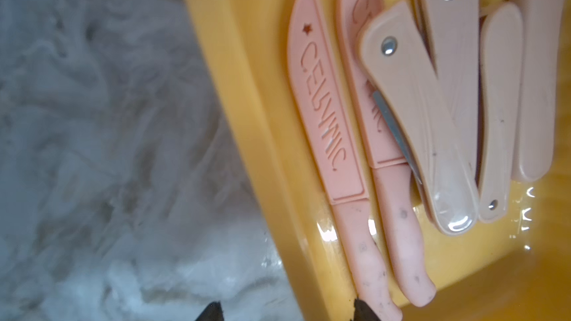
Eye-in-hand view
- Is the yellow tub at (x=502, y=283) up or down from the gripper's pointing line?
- down
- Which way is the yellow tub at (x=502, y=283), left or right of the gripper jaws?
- right
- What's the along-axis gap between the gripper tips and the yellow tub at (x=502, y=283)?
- 1.8 in
